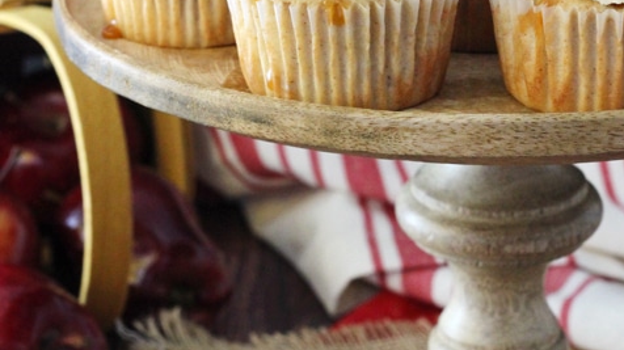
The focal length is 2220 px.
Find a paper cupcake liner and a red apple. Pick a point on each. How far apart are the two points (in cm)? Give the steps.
Paper cupcake liner: at (344, 38), depth ≈ 62.3 cm
Red apple: at (156, 247), depth ≈ 83.6 cm
Gap across the image ≈ 10.1 cm
Depth gap = 83.6 − 62.3 = 21.3 cm
Total distance = √(gap across the image² + depth gap²) = √(10.1² + 21.3²) = 23.6 cm
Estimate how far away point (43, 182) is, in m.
0.867
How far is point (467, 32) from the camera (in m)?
0.686
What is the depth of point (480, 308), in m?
0.710
